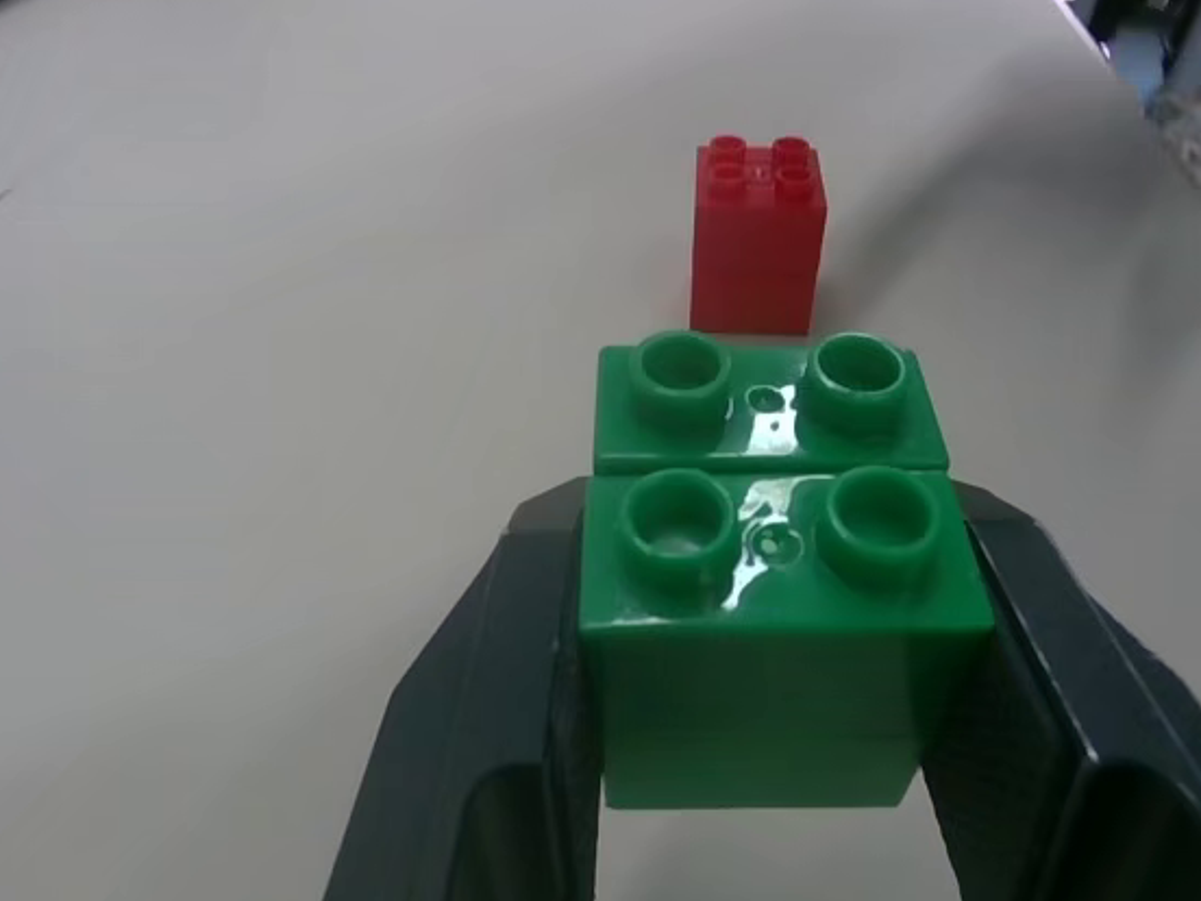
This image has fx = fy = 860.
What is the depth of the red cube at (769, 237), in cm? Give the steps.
Real span ≈ 3.1 cm
Edges: (694, 233), (823, 240)
Span in pixels = √((823 − 694)² + (240 − 233)²) = 129 px
Depth = focal length × real span ÷ span in pixels = 860 × 3.1 ÷ 129 = 20.7 cm
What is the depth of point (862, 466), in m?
0.072
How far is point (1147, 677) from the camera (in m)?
0.062
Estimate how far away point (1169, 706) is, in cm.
6.0
